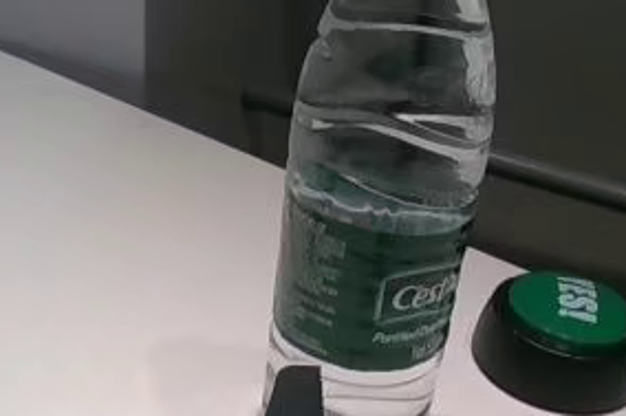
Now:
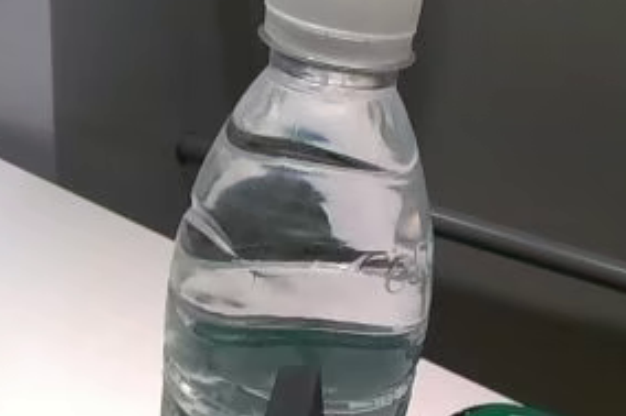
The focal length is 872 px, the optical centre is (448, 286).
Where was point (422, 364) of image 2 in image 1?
[477, 252]
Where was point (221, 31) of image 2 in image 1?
out of view
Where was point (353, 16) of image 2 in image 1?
out of view
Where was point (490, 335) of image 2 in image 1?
hidden
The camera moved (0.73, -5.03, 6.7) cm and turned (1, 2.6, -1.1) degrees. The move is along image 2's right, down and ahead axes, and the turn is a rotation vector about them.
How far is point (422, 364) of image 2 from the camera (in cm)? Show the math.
Same point in image 1: (477, 252)
Lens distortion: small
Corrected for the turn = (477, 252) rotated by (-1, -2.6, 1.1) degrees = (438, 267)
Shift in y = 267 - 364 = -97 px
Pixels from centre = 267 - 286 = -19 px
Depth = (focal length · move down - pixels from centre · move ahead) / shift = (872 · (-5.03) - (-19) · 6.7) / (-97) = (-4386.16 - (-127.3)) / (-97) = -4258.86 / (-97) = 43.9 cm
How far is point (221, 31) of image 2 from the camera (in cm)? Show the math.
Same point in image 1: out of view, so can't triangulate
Estimated depth ≈ 71.4 cm
